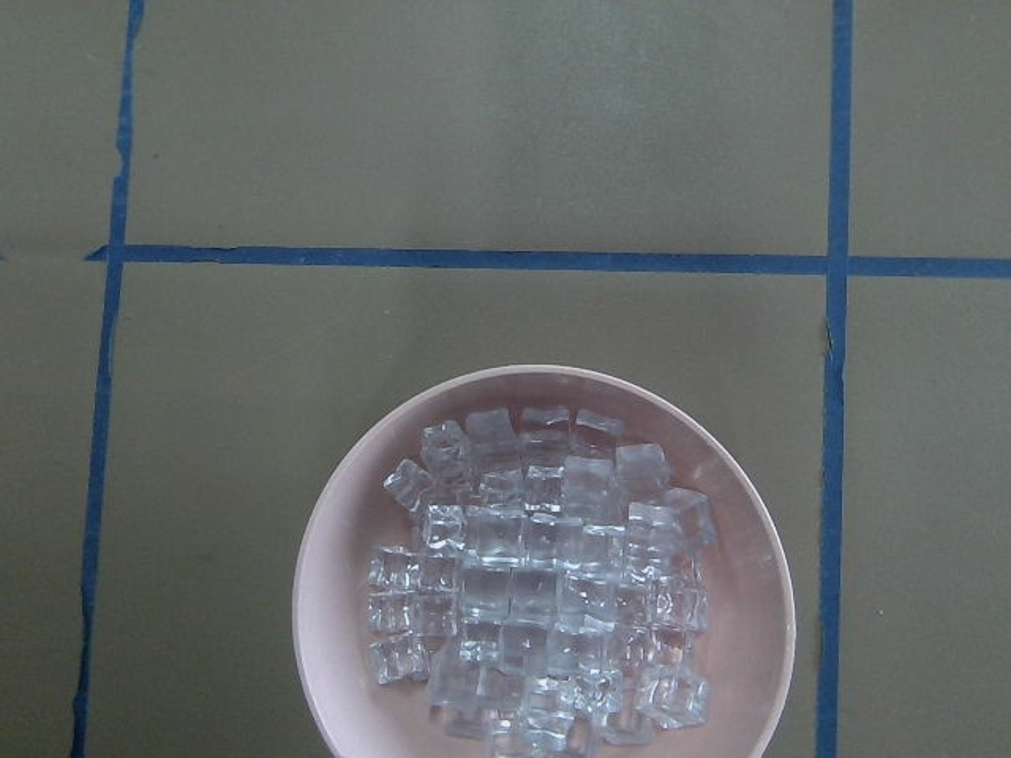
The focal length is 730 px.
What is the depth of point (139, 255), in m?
0.428
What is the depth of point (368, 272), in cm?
41.2
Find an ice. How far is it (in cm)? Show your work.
Position in the image: (387, 607)
Edges: (368, 611), (409, 611)
Size in pixels = 409 − 368 = 41 px
Real size ≈ 2.0 cm
Depth = focal length × real size / size in pixels = 730 × 2.0 / 41 = 35.6 cm
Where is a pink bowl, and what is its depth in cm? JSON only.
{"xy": [367, 719], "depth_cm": 32.7}
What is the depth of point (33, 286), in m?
0.435
